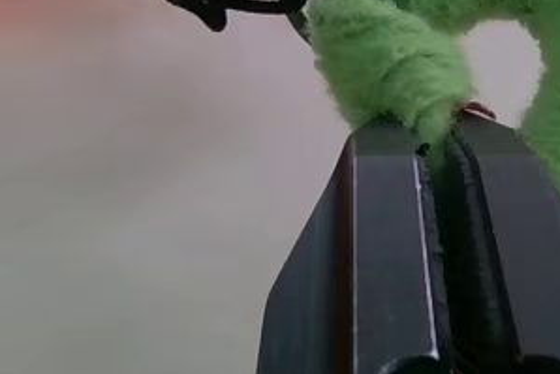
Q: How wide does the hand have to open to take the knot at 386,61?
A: 17 millimeters
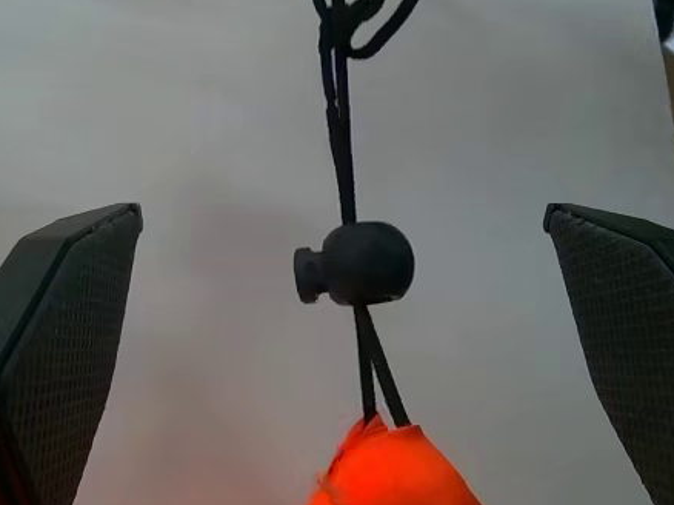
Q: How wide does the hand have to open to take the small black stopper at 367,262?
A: 13 millimeters
